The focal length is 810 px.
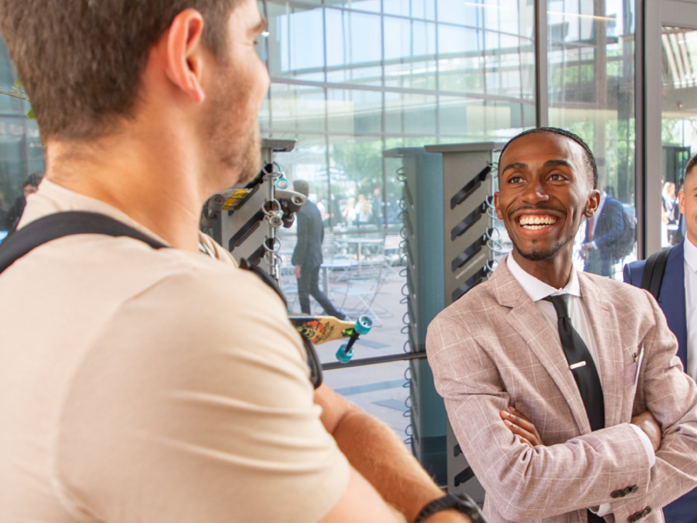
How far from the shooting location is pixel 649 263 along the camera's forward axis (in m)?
2.36

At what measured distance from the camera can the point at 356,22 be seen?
4199 mm

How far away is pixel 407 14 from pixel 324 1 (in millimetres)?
443

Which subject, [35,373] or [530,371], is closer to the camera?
[35,373]

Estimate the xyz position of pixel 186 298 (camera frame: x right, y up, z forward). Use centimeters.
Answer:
(-10, -2, 52)

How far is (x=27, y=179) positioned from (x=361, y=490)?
338 centimetres

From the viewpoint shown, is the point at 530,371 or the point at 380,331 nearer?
the point at 530,371

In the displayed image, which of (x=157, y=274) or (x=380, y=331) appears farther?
(x=380, y=331)

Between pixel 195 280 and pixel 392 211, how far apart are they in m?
3.81

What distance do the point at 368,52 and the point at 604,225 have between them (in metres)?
1.75

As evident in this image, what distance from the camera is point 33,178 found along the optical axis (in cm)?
367

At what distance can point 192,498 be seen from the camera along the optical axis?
517mm

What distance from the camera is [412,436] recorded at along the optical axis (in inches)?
169

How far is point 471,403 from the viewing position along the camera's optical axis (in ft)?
4.66

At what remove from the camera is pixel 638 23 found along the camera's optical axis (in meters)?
4.75

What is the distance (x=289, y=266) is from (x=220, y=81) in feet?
11.4

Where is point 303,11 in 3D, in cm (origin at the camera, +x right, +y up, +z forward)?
(-21, 125, 411)

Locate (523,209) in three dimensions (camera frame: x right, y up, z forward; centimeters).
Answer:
(36, 11, 164)

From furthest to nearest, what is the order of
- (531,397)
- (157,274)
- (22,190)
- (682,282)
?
(22,190), (682,282), (531,397), (157,274)

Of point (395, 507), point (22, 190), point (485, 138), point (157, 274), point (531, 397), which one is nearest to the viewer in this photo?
point (157, 274)

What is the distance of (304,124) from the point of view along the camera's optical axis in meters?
4.15

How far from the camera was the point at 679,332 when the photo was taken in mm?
2224

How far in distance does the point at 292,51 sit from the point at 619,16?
206 cm
